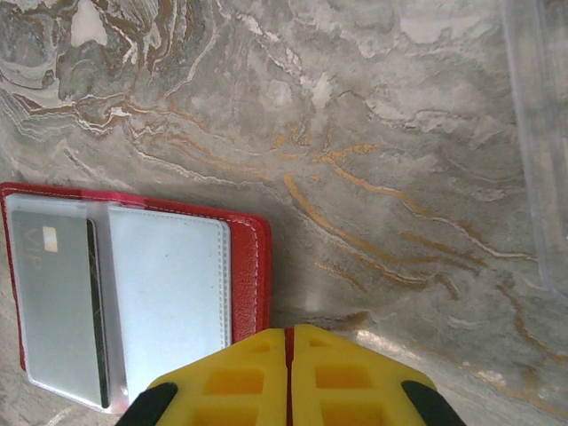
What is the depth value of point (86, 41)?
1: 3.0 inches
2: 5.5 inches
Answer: 2
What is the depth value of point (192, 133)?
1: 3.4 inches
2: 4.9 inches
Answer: 2
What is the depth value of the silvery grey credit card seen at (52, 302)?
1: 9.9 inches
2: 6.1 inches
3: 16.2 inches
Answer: 2
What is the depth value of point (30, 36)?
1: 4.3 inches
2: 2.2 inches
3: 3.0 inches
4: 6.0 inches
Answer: 4
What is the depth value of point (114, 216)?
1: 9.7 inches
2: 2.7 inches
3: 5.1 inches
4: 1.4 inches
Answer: 3
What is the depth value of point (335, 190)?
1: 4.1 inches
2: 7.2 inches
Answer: 1
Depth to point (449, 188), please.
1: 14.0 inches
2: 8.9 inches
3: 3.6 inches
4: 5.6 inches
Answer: 3
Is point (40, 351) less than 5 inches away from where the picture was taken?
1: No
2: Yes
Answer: 1
